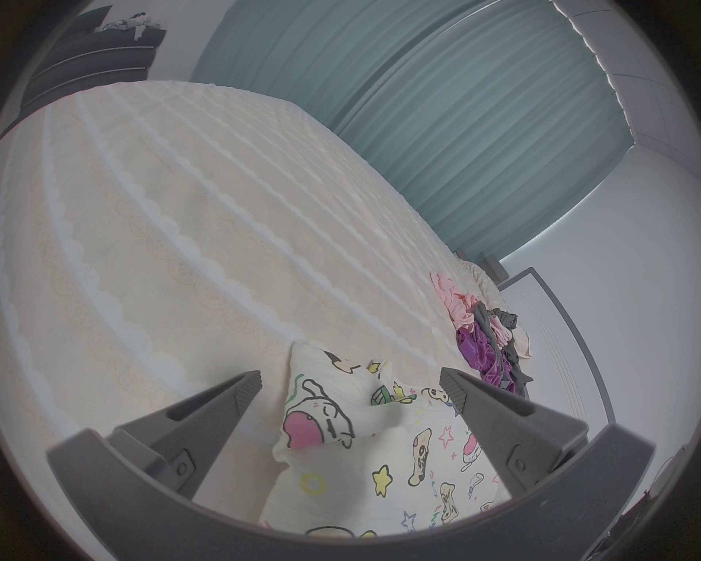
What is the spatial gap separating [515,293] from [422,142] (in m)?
1.310

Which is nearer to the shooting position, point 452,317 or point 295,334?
point 295,334

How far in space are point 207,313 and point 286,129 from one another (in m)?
0.575

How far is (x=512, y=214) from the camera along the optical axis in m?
1.240

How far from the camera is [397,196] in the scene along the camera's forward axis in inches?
36.90

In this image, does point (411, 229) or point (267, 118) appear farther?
point (411, 229)

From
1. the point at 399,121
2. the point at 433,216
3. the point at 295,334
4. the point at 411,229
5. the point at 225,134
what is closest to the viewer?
the point at 295,334

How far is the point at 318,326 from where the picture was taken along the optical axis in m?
0.176

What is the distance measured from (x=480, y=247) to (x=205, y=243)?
1.949 meters

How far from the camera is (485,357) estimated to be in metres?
0.382

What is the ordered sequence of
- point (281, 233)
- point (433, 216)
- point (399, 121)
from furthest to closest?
point (433, 216) > point (399, 121) > point (281, 233)

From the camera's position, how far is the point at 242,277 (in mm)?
149

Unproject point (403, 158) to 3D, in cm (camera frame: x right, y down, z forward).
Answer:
(38.4, -87.8, 119.0)

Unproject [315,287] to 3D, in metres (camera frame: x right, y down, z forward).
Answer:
(-0.037, 0.008, 0.200)

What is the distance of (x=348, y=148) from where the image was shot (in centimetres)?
88.4

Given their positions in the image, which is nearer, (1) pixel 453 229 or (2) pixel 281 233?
(2) pixel 281 233

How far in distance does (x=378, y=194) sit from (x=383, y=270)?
0.436m

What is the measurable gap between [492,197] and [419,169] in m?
0.639

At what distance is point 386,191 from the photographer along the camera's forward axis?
780 millimetres

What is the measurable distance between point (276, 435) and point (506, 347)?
0.748m

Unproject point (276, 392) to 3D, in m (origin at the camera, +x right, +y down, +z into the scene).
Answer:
(-0.053, 0.079, 0.118)

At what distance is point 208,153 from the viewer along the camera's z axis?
0.626 feet

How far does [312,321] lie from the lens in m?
0.174
